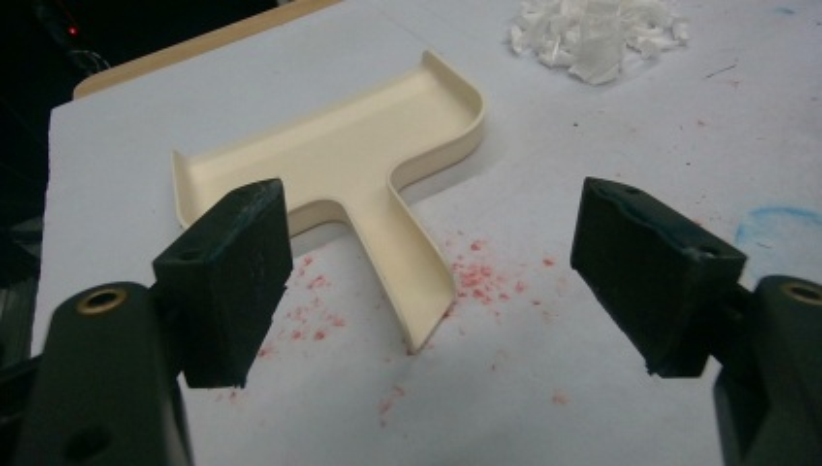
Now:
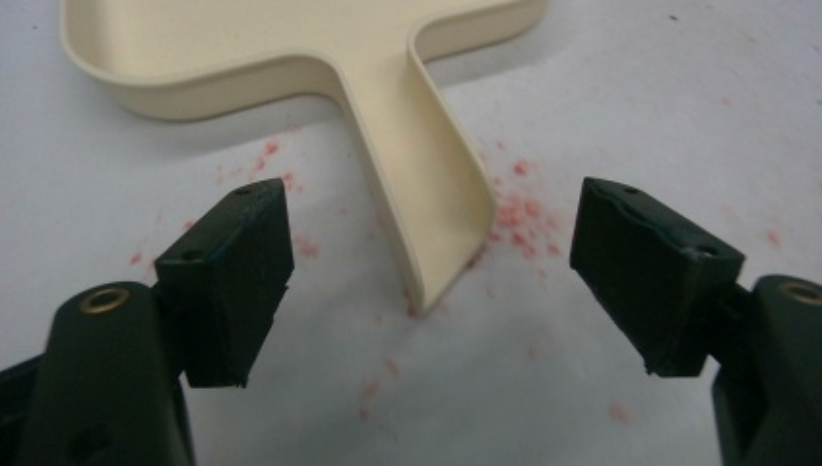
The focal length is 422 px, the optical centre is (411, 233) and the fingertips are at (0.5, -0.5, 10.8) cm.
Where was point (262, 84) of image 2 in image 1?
[298, 221]
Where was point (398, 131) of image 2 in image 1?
[389, 235]
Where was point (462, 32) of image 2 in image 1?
[424, 164]
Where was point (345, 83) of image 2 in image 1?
[348, 211]
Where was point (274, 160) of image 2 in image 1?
[310, 268]
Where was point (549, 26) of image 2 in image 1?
[487, 147]
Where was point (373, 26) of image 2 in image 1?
[365, 171]
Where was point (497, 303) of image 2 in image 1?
[468, 338]
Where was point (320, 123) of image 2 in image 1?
[338, 239]
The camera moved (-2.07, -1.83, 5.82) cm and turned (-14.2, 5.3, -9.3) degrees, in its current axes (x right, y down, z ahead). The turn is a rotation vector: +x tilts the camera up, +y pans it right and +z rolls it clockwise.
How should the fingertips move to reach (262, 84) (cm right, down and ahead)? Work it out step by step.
In image 1: (298, 221)
Lens distortion: small
Corrected for the turn = (298, 221) rotated by (14.2, -5.3, 9.3) degrees = (261, 88)
Disparity in y = 88 − 84 = 4 px, too small to triangulate
Estimated depth ≈ 13.3 cm
Right of the camera = (x − centre x) × depth / focal length = (262 − 411) × 13.3 / 422 = -4.7 cm
Down from the camera = (y − centre y) × depth / focal length = (84 − 233) × 13.3 / 422 = -4.7 cm
From the fingertips = (right, down, depth) − fingertips = (-4.7, -4.7, 13.3) − (0.5, -0.5, 10.8) = (-5.2, -4.2, 2.5) cm
Would closing now pinch that exact spot? no
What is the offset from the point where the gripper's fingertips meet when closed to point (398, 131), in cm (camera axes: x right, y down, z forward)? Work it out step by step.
In image 1: (389, 235)
Lens distortion: small
Corrected for the turn = (389, 235) rotated by (14.2, -5.3, 9.3) degrees = (357, 121)
Disparity in x = 357 − 398 = -41 px
Pixels from centre = 357 − 411 = -54 px
Depth = (focal length × move right − pixels from centre × move ahead) / disparity = (422 × (-2.07) − (-54) × 5.82) / (-41) = (-873.54 − (-314.28)) / (-41) = -559.26 / (-41) = 13.6 cm
Right of the camera = (x − centre x) × depth / focal length = (398 − 411) × 13.6 / 422 = -0.4 cm
Down from the camera = (y − centre y) × depth / focal length = (131 − 233) × 13.6 / 422 = -3.3 cm
From the fingertips = (right, down, depth) − fingertips = (-0.4, -3.3, 13.6) − (0.5, -0.5, 10.8) = (-0.9, -2.8, 2.8) cm
Would closing now pinch that exact spot? no
